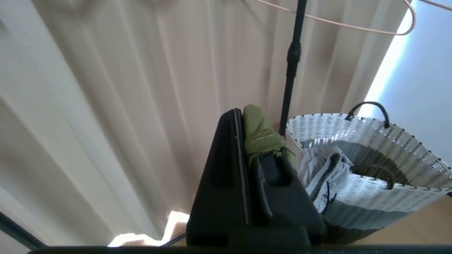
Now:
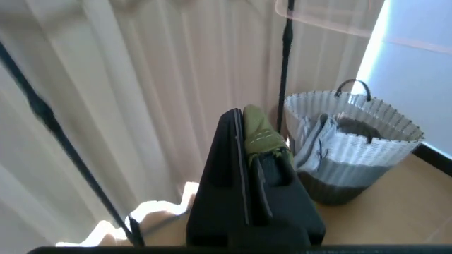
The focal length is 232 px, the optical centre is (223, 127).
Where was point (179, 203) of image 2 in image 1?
[160, 238]
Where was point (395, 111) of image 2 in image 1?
[420, 144]
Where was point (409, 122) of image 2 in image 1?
[439, 160]
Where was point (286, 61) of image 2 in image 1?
[290, 84]
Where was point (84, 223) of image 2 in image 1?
out of view
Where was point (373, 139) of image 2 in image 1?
[395, 185]
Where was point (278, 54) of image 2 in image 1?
[281, 70]
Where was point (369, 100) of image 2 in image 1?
[386, 127]
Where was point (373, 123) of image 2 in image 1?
[390, 154]
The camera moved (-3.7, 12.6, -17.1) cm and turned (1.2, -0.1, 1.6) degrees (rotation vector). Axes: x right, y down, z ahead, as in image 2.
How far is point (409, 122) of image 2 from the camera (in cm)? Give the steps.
Same point in image 1: (439, 160)
Lens distortion: small
Without the rotation = (439, 160) rotated by (-1.2, 0.1, -1.6) degrees = (441, 159)
Parallax in y = 159 - 122 = 37 px
Pixels from centre = 159 - 127 = 32 px
Depth = (focal length * move down - pixels from centre * move ahead) / parallax = (232 * 12.6 - 32 * (-17.1)) / 37 = (2923.2 - (-547.2)) / 37 = 3470.4 / 37 = 93.8 cm
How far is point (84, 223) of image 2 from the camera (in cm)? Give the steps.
Same point in image 1: out of view, so can't triangulate
Depth ≈ 104.4 cm
